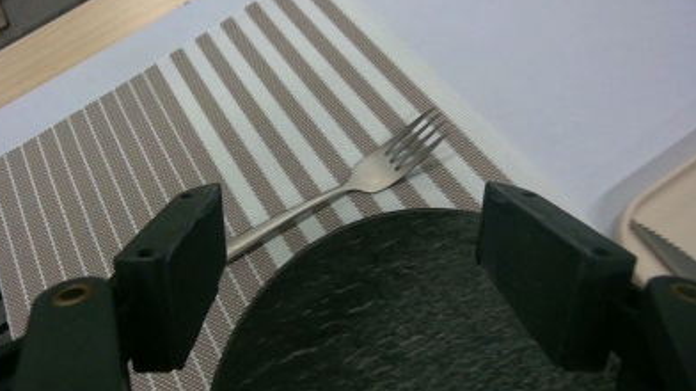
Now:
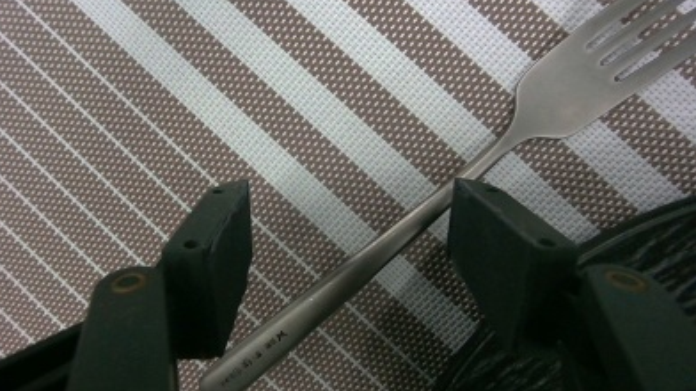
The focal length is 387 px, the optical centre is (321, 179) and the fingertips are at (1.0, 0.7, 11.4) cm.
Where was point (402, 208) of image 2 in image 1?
[285, 207]
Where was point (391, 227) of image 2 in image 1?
[278, 216]
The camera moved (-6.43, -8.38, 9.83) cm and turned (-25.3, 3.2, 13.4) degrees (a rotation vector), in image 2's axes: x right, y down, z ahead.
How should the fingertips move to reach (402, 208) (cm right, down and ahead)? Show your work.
In image 1: (285, 207)
Lens distortion: small
Corrected for the turn = (285, 207) rotated by (25.3, -3.2, -13.4) degrees = (247, 42)
Disparity in y = 42 − 208 = -166 px
Pixels from centre = 42 − 179 = -137 px
Depth = (focal length × move down − pixels from centre × move ahead) / disparity = (387 × (-8.38) − (-137) × 9.83) / (-166) = (-3243.06 − (-1346.71)) / (-166) = -1896.35 / (-166) = 11.4 cm
Right of the camera = (x − centre x) × depth / focal length = (402 − 321) × 11.4 / 387 = 2.4 cm
Down from the camera = (y − centre y) × depth / focal length = (208 − 179) × 11.4 / 387 = 0.9 cm
From the fingertips = (right, down, depth) − fingertips = (2.4, 0.9, 11.4) − (1.0, 0.7, 11.4) = (1.4, 0.2, 0.0) cm
Is that point where the fingertips would close? yes
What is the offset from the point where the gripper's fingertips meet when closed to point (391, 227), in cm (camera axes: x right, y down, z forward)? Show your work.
In image 1: (278, 216)
Lens distortion: small
Corrected for the turn = (278, 216) rotated by (25.3, -3.2, -13.4) degrees = (242, 53)
Disparity in y = 53 − 227 = -174 px
Pixels from centre = 53 − 179 = -126 px
Depth = (focal length × move down − pixels from centre × move ahead) / disparity = (387 × (-8.38) − (-126) × 9.83) / (-174) = (-3243.06 − (-1238.58)) / (-174) = -2004.48 / (-174) = 11.5 cm
Right of the camera = (x − centre x) × depth / focal length = (391 − 321) × 11.5 / 387 = 2.1 cm
Down from the camera = (y − centre y) × depth / focal length = (227 − 179) × 11.5 / 387 = 1.4 cm
From the fingertips = (right, down, depth) − fingertips = (2.1, 1.4, 11.5) − (1.0, 0.7, 11.4) = (1.1, 0.7, 0.1) cm
Is that point where the fingertips would close? yes
